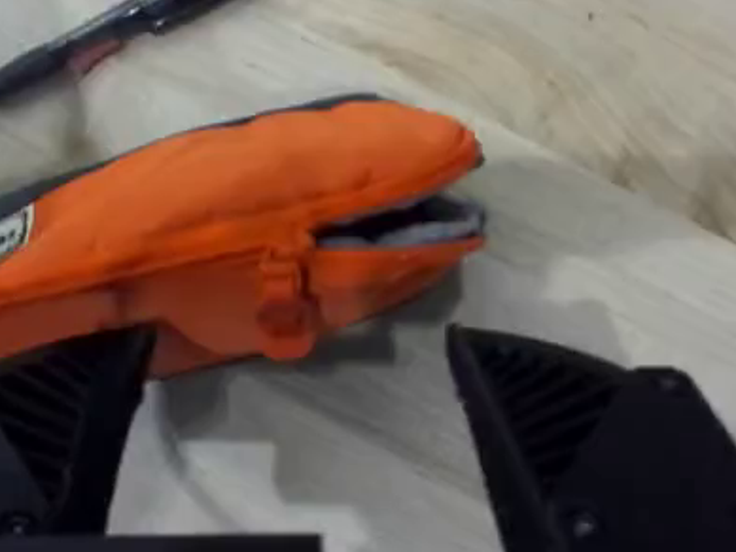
Looking at the surface at (x=237, y=199) and the surface at (x=341, y=360), the one further back is the surface at (x=341, y=360).
The real-world distance between the surface at (x=341, y=360) and the surface at (x=332, y=50) is approximately 125 millimetres.
Seen from the camera, the surface at (x=332, y=50) lies at a depth of 273 millimetres.
The distance between the lens and the surface at (x=33, y=263) is 186 millimetres.
Relative to the camera, the surface at (x=472, y=530) sits at a depth of 294 millimetres.
The surface at (x=78, y=140) sits 274 millimetres from the camera.
